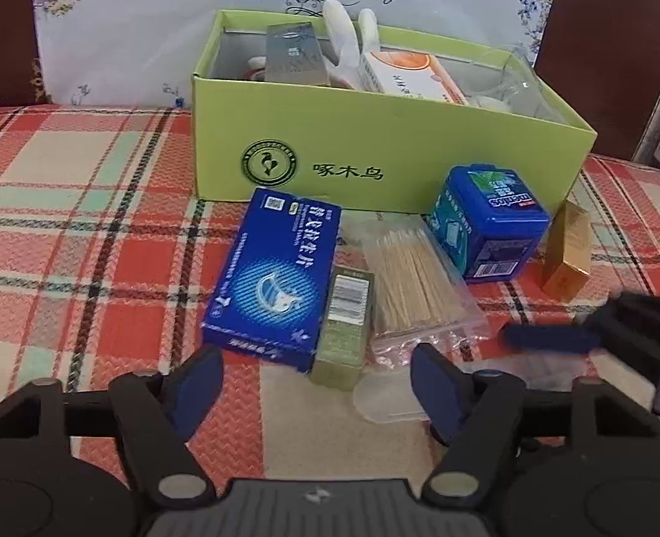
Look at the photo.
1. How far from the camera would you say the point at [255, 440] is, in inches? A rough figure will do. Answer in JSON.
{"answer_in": 8}
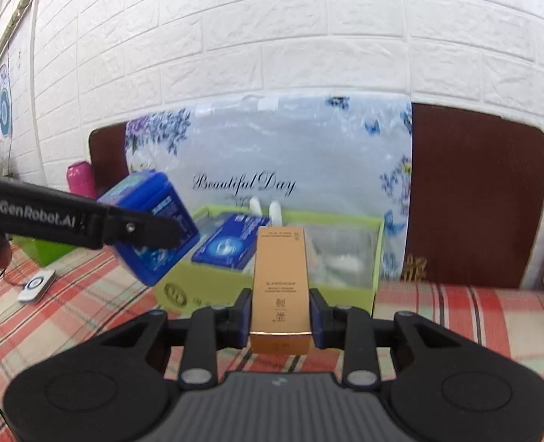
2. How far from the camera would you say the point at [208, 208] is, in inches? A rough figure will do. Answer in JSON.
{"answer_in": 18}
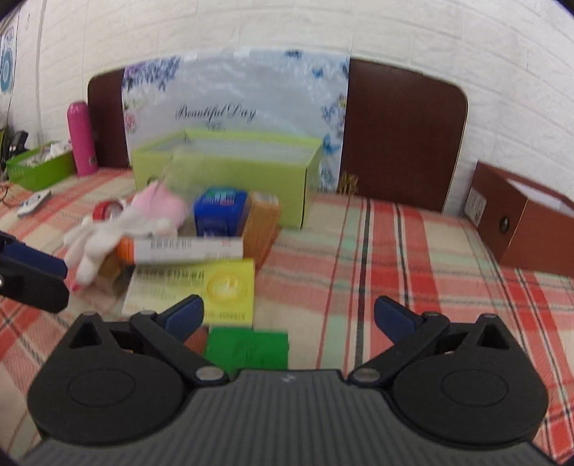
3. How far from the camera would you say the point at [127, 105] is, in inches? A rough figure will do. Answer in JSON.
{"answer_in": 18}
